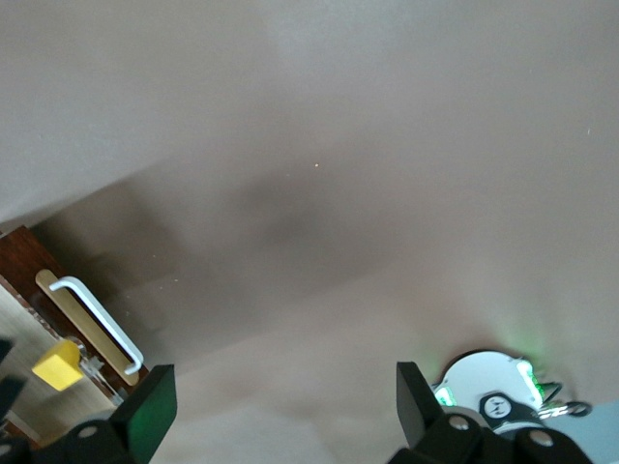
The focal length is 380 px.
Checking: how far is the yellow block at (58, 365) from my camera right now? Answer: 50 centimetres
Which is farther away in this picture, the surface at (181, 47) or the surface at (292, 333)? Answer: The surface at (292, 333)
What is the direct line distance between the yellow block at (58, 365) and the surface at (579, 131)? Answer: 79 centimetres
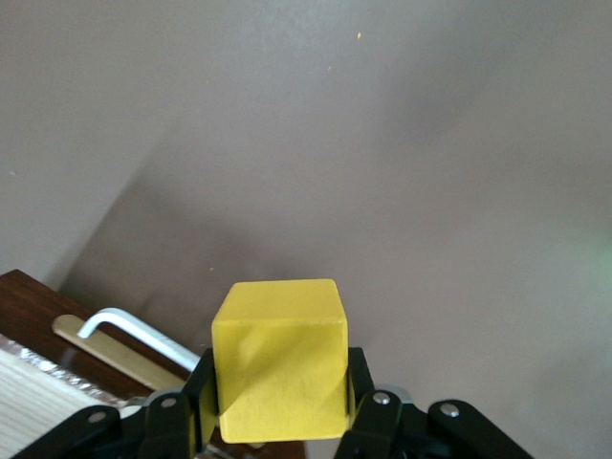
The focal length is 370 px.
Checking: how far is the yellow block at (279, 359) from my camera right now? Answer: 13 centimetres
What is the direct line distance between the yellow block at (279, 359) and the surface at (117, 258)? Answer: 37 centimetres
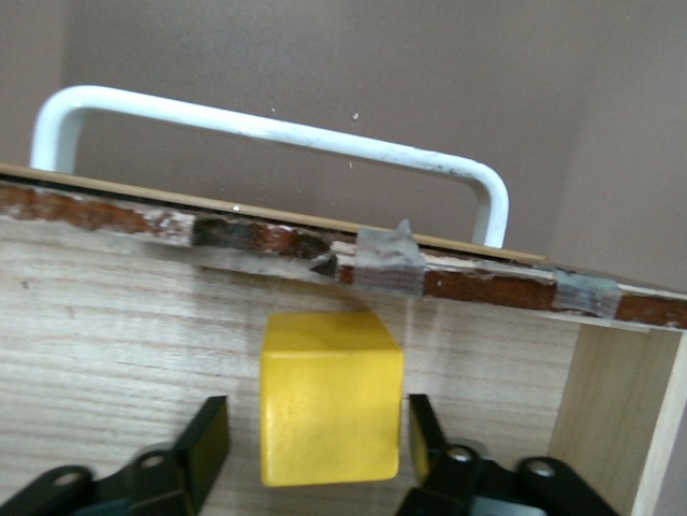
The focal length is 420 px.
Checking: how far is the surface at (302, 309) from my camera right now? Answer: 18 centimetres
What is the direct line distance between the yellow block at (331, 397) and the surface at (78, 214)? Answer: 9 centimetres
